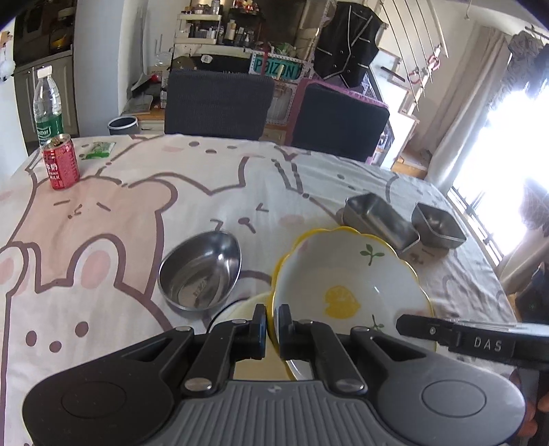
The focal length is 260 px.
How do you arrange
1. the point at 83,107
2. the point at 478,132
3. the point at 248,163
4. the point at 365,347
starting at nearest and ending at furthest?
the point at 365,347 < the point at 248,163 < the point at 83,107 < the point at 478,132

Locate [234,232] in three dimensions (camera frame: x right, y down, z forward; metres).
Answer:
(-0.058, -0.026, 0.384)

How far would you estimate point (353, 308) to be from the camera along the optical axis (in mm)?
201

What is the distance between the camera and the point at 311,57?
1.50m

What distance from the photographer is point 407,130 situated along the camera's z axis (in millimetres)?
2027

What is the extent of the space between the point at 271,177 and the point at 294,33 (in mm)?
2111

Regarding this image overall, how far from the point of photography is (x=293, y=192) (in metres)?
0.49

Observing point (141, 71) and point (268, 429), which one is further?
point (141, 71)

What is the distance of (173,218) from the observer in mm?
376

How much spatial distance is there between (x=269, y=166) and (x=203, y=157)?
143 millimetres

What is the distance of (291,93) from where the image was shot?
175.0 centimetres

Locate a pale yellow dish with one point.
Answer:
(247, 305)

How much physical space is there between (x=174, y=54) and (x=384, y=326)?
2141 millimetres

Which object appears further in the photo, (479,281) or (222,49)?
(222,49)

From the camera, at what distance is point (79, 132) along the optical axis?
1.59 m

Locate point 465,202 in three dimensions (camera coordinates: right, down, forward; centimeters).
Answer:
(213.3, -52.0, 223.1)

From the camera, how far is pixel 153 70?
171.6cm

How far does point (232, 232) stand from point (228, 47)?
182.6 cm
